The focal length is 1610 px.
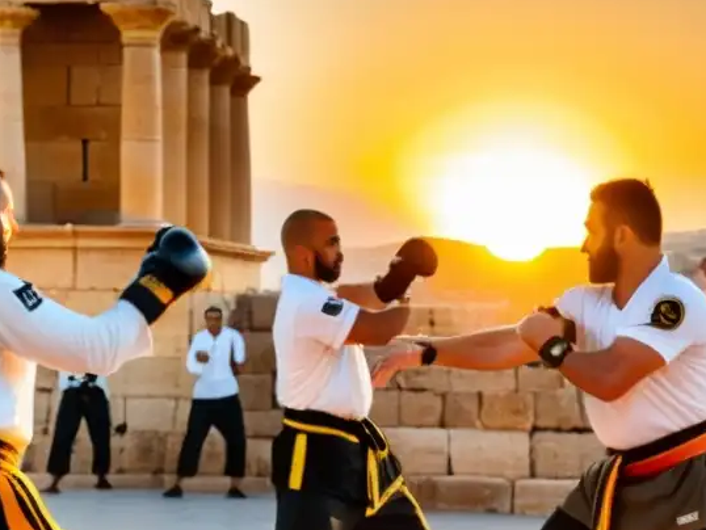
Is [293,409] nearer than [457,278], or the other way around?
[293,409]

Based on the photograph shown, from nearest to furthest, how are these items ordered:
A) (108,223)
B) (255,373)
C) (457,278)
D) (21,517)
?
(21,517), (255,373), (108,223), (457,278)

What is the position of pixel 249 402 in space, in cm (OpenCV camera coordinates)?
(-96, 128, 1502)

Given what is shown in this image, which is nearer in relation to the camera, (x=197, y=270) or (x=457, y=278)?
(x=197, y=270)

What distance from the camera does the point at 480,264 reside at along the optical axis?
3779 cm

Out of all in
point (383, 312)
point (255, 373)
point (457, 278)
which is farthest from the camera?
point (457, 278)

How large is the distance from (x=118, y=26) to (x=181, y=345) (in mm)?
3630

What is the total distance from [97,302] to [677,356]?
1214 centimetres

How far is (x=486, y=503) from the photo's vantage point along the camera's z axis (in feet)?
44.3

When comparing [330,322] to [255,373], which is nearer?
[330,322]

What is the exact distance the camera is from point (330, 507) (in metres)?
5.70

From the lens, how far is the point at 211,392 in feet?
46.1

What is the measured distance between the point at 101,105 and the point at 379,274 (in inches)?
491

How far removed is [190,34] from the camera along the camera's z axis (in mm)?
18477

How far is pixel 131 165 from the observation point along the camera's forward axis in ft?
55.1

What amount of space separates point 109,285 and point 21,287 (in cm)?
1217

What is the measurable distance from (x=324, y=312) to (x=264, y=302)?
9461mm

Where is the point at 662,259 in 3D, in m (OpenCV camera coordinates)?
(0.92, -0.02, 4.73)

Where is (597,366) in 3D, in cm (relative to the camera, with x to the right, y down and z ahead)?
(68, 28, 446)

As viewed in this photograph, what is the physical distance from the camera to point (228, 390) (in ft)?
46.3

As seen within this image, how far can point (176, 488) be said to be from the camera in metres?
14.4

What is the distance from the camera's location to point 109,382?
52.5ft

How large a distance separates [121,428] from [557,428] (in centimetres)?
459
